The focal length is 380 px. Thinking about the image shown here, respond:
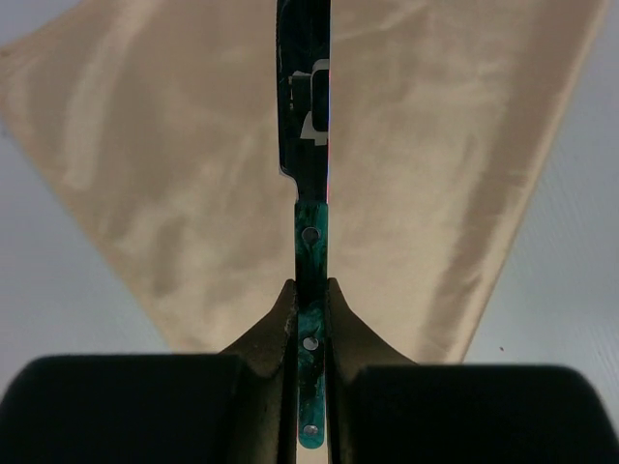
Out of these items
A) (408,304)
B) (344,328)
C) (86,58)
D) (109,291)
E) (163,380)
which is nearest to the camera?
(163,380)

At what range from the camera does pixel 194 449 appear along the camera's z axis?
29 mm

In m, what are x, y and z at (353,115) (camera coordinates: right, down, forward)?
(0.024, -0.074, 0.237)

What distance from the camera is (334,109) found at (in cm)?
23.5

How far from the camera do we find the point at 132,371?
3.3cm

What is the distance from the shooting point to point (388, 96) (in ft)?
0.776

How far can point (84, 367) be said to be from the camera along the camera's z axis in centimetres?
3.3

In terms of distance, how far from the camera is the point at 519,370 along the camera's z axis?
0.033 meters

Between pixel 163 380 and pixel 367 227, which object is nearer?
pixel 163 380

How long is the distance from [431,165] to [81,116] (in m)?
0.217

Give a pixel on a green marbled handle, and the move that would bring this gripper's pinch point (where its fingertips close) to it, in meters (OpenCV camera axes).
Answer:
(311, 243), offset (0.001, -0.015, -0.013)

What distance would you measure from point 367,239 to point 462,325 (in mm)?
99

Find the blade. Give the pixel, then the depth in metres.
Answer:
(305, 97), 0.120 metres

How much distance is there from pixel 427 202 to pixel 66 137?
22.8 centimetres

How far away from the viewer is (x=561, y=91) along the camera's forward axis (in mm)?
246

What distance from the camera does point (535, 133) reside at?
0.251 metres

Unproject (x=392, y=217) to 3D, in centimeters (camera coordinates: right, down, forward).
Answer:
(5.2, -1.1, 25.4)

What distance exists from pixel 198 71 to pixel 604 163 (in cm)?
27.8

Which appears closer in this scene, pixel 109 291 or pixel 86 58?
pixel 86 58
